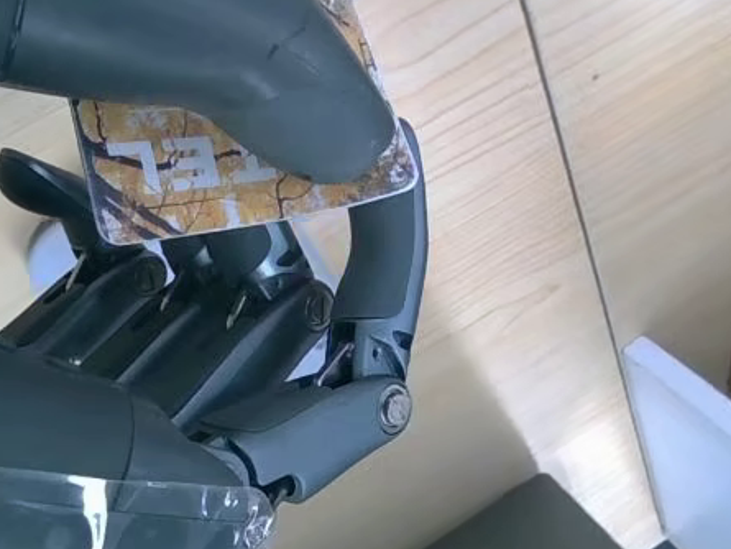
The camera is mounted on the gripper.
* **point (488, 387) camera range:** 11.1 inches
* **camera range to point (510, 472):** 12.3 inches
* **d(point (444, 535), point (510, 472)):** 1.6 inches
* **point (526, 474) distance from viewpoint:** 12.5 inches
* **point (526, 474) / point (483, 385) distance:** 2.6 inches
